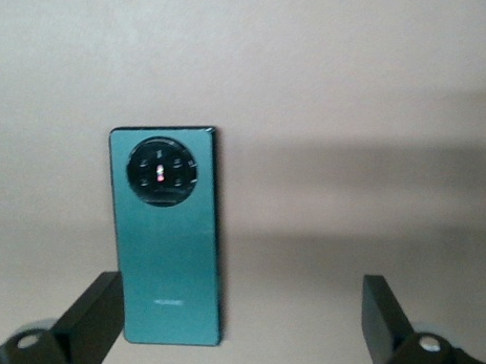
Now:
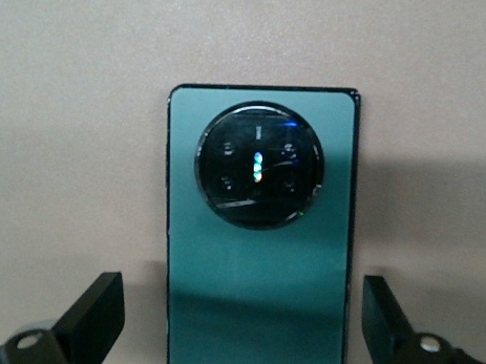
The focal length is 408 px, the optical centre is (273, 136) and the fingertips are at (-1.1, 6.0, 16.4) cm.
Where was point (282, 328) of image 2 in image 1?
[182, 258]
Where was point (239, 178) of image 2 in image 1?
[150, 179]
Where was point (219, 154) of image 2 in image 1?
[139, 166]
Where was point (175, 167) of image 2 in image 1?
[116, 175]
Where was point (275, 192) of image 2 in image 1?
[171, 186]
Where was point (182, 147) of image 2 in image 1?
[118, 164]
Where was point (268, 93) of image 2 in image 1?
[163, 131]
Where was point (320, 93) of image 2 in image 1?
[193, 130]
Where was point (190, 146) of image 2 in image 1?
[122, 163]
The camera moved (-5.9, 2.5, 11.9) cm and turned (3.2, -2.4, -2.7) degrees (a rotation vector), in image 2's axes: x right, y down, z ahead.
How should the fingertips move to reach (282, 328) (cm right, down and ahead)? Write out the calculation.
In image 1: (182, 258)
Lens distortion: small
Corrected for the turn = (182, 258) rotated by (-3.2, 2.4, 2.7) degrees = (192, 278)
Parallax in x = 192 - 282 = -90 px
Pixels from centre = 192 - 273 = -81 px
Depth = (focal length * move right - pixels from centre * move ahead) / parallax = (408 * (-5.9) - (-81) * 11.9) / (-90) = (-2407.2 - (-963.9)) / (-90) = -1443.3 / (-90) = 16.0 cm
Right of the camera = (x - centre x) * depth / focal length = (282 - 273) * 16.0 / 408 = 0.4 cm
Down from the camera = (y - centre y) * depth / focal length = (328 - 136) * 16.0 / 408 = 7.5 cm
Offset = (right, down, depth) - fingertips = (0.4, 7.5, 16.0) - (-1.1, 6.0, 16.4) = (1.5, 1.5, -0.4) cm
Between the fingers? maybe
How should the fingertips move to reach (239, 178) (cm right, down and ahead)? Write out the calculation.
In image 1: (150, 179)
Lens distortion: small
Corrected for the turn = (150, 179) rotated by (-3.2, 2.4, 2.7) degrees = (165, 196)
Parallax in x = 165 - 239 = -74 px
Pixels from centre = 165 - 273 = -108 px
Depth = (focal length * move right - pixels from centre * move ahead) / parallax = (408 * (-5.9) - (-108) * 11.9) / (-74) = (-2407.2 - (-1285.2)) / (-74) = -1122 / (-74) = 15.2 cm
Right of the camera = (x - centre x) * depth / focal length = (239 - 273) * 15.2 / 408 = -1.3 cm
Down from the camera = (y - centre y) * depth / focal length = (178 - 136) * 15.2 / 408 = 1.6 cm
Offset = (right, down, depth) - fingertips = (-1.3, 1.6, 15.2) - (-1.1, 6.0, 16.4) = (-0.2, -4.4, -1.2) cm
Between the fingers? no
